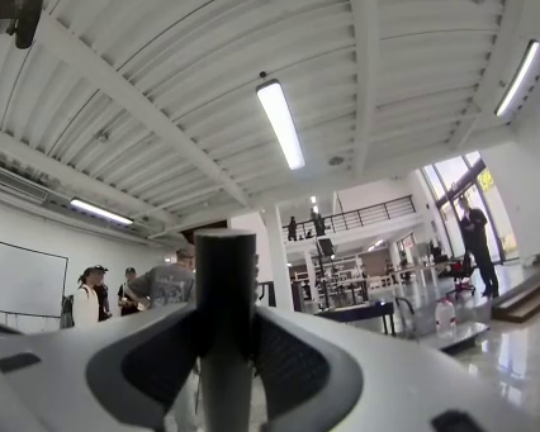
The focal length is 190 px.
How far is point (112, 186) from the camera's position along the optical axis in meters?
2.357

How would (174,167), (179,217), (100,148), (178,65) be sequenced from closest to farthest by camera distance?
1. (178,65)
2. (100,148)
3. (174,167)
4. (179,217)

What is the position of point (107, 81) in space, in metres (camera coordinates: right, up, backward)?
(-1.192, 1.053, -0.920)

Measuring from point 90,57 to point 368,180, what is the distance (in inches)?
147.90

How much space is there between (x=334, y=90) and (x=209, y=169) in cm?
168.0

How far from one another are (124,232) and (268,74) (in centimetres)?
424.3

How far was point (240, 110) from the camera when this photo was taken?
173.6 centimetres

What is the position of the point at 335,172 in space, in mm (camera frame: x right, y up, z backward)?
(1132, 723, -3248)

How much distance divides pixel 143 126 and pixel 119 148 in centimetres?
53.2

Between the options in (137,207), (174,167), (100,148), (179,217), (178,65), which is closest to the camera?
(178,65)

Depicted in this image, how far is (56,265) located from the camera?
1647 millimetres

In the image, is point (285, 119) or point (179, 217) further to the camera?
point (179, 217)

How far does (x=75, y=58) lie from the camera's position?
63.7cm

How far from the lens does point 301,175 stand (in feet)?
10.359

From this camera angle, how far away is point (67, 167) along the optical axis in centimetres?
164.5

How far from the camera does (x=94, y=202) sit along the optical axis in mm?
2631

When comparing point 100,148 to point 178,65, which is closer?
point 178,65

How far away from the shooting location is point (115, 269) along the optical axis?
331.1 centimetres

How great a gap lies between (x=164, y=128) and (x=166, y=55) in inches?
27.56

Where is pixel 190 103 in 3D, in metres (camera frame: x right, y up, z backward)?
(-0.701, 1.067, -1.506)

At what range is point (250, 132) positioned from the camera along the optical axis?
2.054 m

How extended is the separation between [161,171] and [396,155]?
3.717 metres
